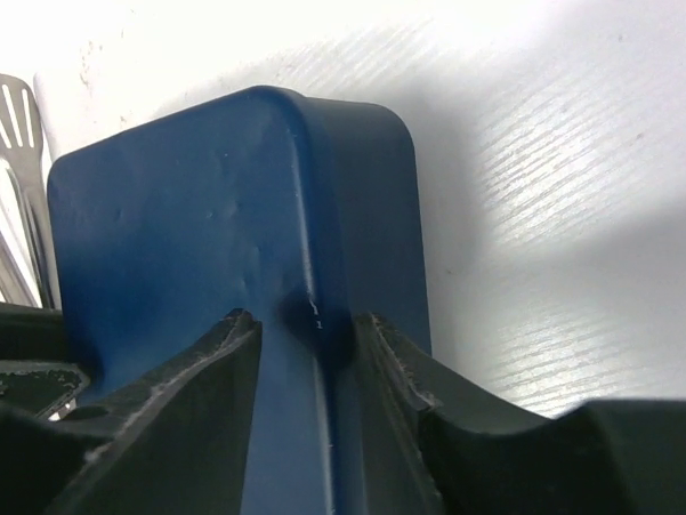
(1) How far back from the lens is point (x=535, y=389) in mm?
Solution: About 192 millimeters
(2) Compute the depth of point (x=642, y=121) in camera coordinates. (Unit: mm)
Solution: About 161 millimeters
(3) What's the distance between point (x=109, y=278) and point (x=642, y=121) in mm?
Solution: About 213 millimeters
